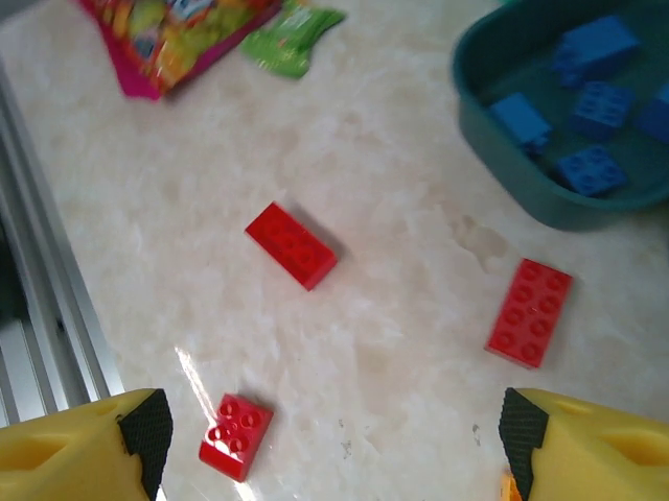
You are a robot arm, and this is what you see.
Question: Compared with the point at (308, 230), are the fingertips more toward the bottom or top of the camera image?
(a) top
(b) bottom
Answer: (b)

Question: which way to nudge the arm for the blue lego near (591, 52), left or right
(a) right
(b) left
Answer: (a)

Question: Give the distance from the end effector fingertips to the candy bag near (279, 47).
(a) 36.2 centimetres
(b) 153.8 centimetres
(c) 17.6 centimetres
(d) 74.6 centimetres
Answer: (a)

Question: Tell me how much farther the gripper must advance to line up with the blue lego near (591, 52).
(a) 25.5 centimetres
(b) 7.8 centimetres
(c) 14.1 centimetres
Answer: (a)

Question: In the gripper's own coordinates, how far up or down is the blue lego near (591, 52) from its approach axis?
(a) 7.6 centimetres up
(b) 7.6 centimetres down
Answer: (a)

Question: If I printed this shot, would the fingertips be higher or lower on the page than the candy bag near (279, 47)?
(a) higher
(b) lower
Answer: (b)

